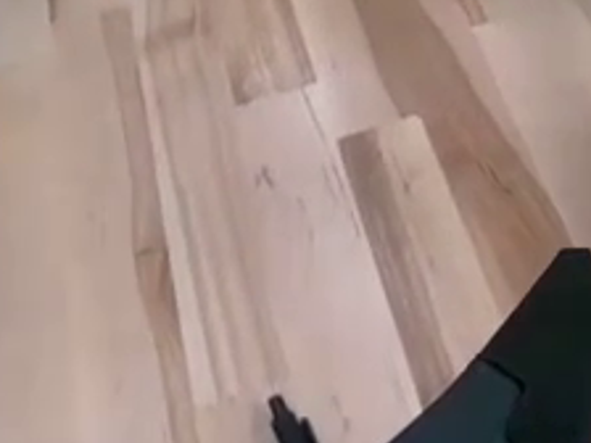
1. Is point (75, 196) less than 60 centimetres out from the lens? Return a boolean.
true
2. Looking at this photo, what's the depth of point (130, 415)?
38.5 centimetres
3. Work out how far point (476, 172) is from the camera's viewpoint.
40.7 centimetres
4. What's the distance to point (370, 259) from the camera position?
39.6 centimetres
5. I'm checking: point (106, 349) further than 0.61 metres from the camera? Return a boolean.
false
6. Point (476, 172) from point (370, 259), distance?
6.6 centimetres
